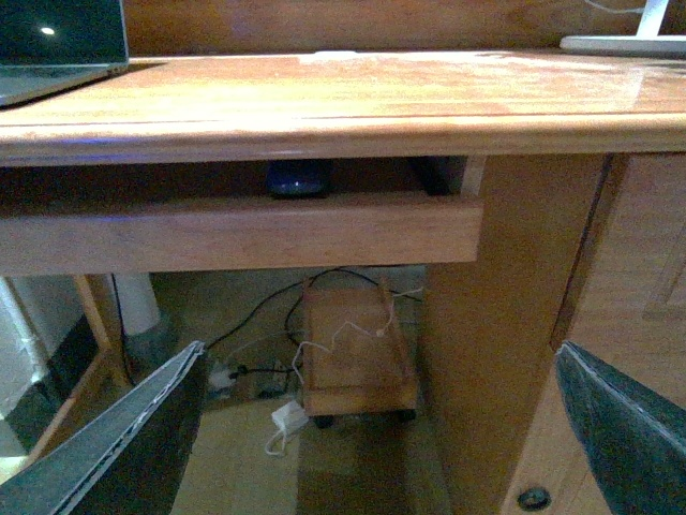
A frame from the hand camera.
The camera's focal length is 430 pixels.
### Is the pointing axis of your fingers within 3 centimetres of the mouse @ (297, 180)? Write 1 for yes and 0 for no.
0

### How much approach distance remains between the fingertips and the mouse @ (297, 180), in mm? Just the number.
227

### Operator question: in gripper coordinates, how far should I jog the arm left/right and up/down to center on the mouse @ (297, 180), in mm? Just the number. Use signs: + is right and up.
(-43, -36)

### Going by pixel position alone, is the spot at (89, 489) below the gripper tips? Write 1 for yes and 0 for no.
1

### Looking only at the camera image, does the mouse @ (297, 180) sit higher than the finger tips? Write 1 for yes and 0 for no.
1

